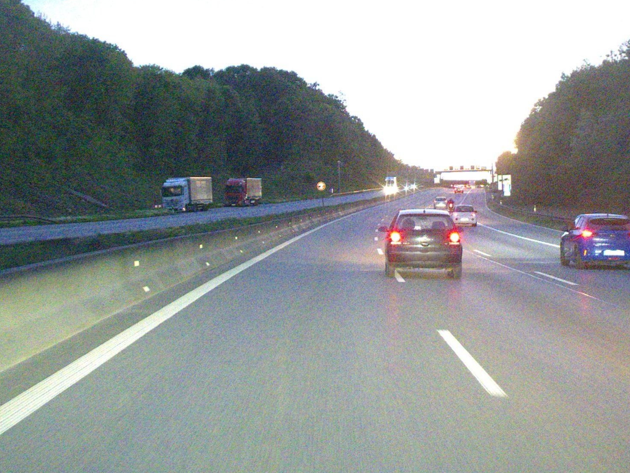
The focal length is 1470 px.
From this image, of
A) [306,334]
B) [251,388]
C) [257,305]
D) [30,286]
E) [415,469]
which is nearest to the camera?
[415,469]

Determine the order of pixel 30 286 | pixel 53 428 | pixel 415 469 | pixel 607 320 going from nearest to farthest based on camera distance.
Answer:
pixel 415 469 < pixel 53 428 < pixel 30 286 < pixel 607 320

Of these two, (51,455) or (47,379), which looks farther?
(47,379)

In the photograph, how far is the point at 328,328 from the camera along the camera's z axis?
59.9 feet

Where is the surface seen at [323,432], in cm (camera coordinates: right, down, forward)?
(5, 132, 1002)

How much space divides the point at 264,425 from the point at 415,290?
1635 cm

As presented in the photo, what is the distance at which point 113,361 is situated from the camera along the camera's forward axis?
558 inches

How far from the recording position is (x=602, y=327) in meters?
19.1

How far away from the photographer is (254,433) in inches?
395

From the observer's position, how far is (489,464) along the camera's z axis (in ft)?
29.2

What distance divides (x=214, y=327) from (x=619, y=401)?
7328 mm

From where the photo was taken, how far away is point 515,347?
16.3 meters

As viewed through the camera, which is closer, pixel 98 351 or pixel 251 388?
pixel 251 388

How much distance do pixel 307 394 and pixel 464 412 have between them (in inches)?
59.2

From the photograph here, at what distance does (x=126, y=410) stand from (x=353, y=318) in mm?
9115

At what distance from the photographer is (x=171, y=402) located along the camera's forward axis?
11.5 m

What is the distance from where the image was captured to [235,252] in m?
38.6

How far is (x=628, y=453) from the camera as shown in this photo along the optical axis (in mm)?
9373

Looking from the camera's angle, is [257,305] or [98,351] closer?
[98,351]

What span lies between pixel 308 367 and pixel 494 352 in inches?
97.6

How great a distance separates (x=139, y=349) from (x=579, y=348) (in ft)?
15.8

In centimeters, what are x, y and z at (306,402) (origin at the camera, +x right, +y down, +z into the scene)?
(-7, 131, 1167)

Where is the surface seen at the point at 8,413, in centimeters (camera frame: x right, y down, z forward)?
(-222, 128, 1071)
